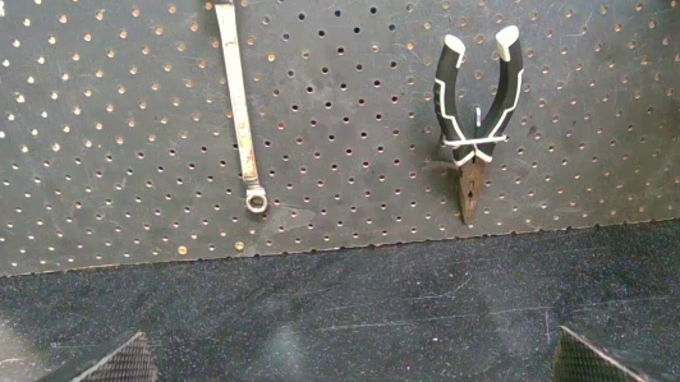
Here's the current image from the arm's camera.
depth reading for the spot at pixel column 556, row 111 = 33 centimetres.
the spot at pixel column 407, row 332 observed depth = 29 centimetres.
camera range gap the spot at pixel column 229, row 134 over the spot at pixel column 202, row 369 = 6 centimetres.
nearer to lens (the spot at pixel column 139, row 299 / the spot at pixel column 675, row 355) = The spot at pixel column 675, row 355.
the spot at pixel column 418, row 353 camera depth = 27 centimetres.
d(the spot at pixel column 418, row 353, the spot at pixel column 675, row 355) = 16 centimetres.
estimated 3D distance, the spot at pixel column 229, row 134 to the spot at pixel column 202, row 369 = 18 centimetres.
